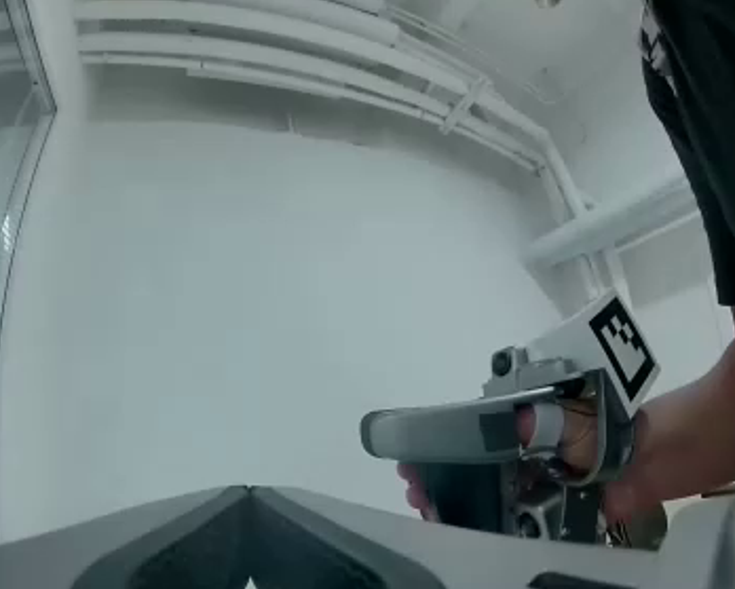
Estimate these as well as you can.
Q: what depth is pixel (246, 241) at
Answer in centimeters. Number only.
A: 126
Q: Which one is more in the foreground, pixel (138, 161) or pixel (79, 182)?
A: pixel (79, 182)
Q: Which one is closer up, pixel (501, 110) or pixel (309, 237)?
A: pixel (309, 237)
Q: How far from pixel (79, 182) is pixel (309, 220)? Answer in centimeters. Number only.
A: 104
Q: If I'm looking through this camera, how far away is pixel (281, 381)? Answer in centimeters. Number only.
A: 113
